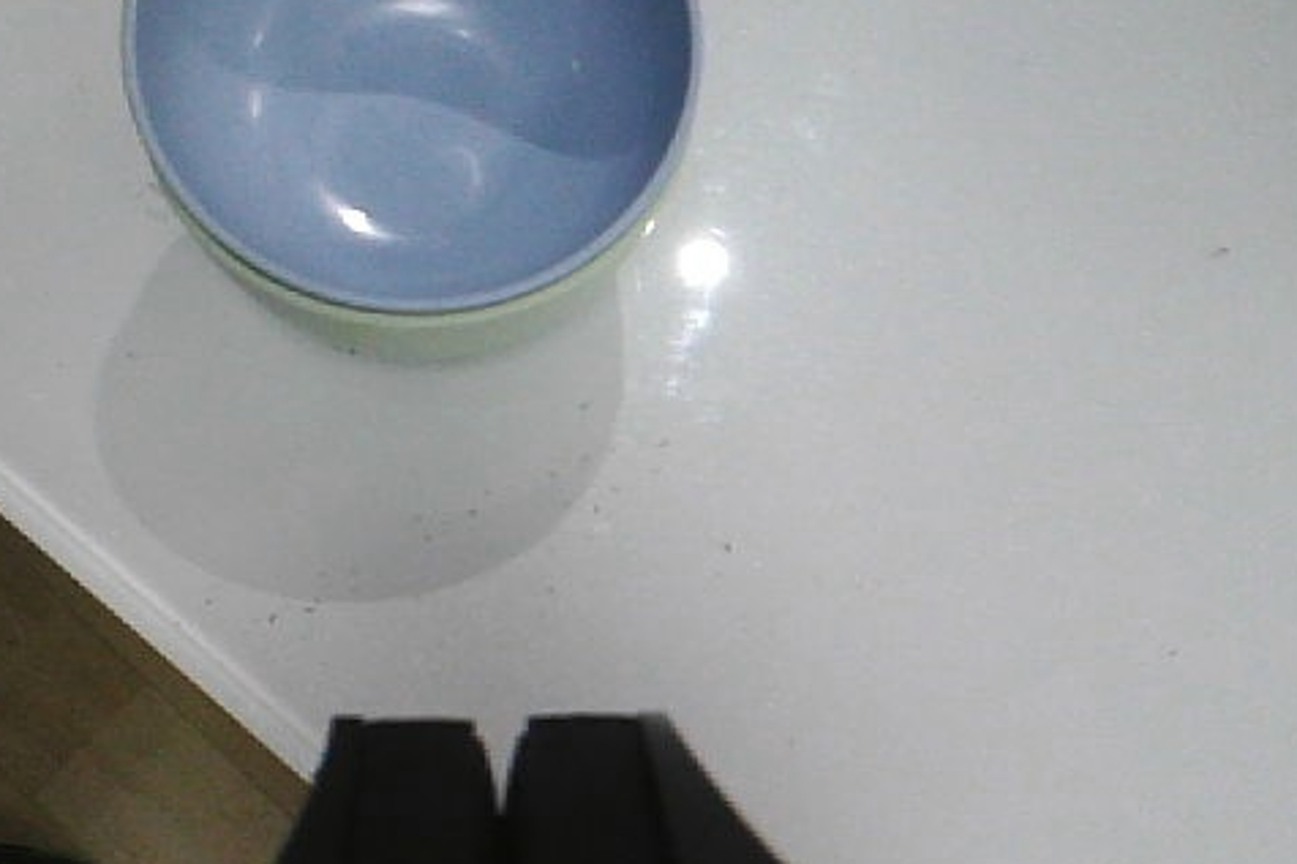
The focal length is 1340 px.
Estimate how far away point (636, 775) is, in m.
0.104
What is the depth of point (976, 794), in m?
0.317
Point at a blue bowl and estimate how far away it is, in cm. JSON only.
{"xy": [410, 50], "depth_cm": 36.8}
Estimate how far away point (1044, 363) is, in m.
0.362
